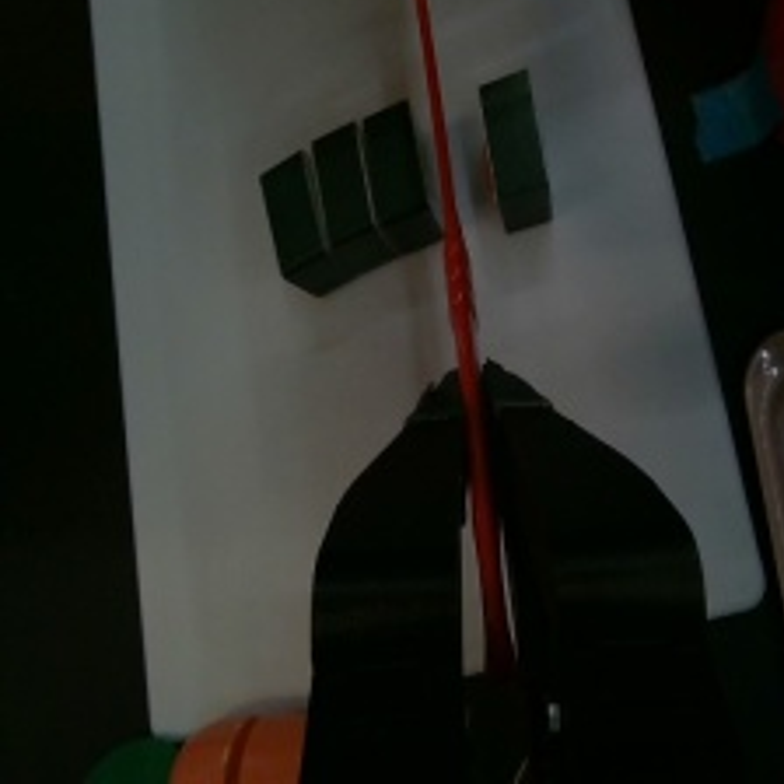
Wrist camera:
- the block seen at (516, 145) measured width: 1.8 centimetres
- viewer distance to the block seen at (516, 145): 21.0 centimetres
